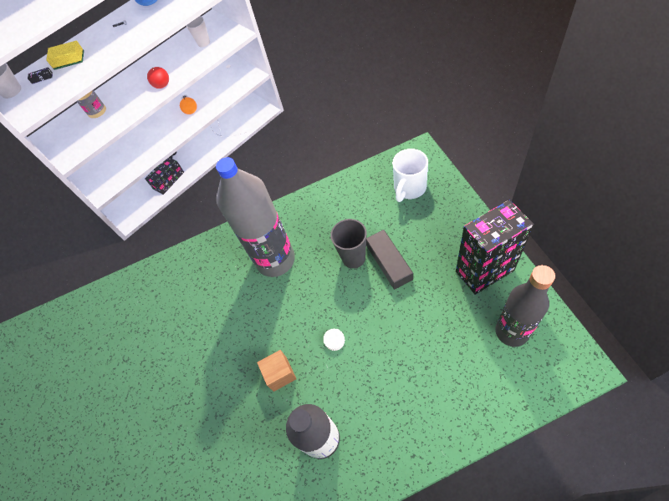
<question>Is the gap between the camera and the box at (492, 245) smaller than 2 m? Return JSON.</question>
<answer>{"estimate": true}</answer>
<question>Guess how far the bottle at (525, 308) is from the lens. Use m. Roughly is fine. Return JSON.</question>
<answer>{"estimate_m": 0.70}</answer>
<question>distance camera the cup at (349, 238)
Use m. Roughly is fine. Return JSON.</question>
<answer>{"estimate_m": 0.95}</answer>
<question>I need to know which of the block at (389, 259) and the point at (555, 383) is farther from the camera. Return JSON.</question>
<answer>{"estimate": "block at (389, 259)"}</answer>
